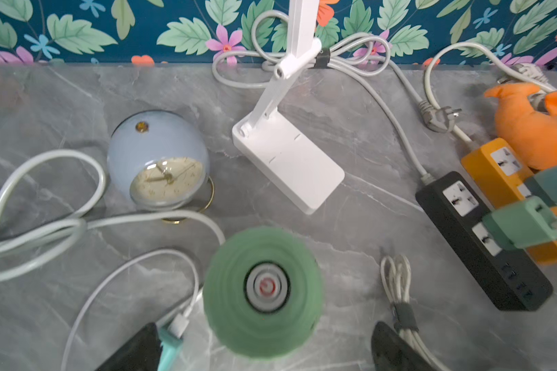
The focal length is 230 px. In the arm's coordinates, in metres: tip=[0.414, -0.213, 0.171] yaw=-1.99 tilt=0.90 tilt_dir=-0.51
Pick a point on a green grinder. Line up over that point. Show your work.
Green grinder: pixel (261, 292)
Where the gripper would land: (261, 328)
Gap right in the picture ≈ -0.001 m
Gap up in the picture ≈ 0.018 m
Picture right, in the arm's axes = (cos(yaw), sin(yaw)) = (cos(-1.99), sin(-1.99)) = (-0.407, -0.913)
Picture up, in the arm's axes = (-sin(yaw), cos(yaw)) = (0.913, -0.407)
Move = gap right * picture right + gap up * picture up = -0.001 * (-0.407, -0.913) + 0.018 * (0.913, -0.407) = (0.017, -0.006) m
New position = tip + move = (0.414, -0.213) + (0.017, -0.006) = (0.431, -0.219) m
Distance to move = sqrt(0.017^2 + (-0.006)^2) = 0.018 m
Lined up already (within 0.02 m)? 0.018 < 0.02, so yes
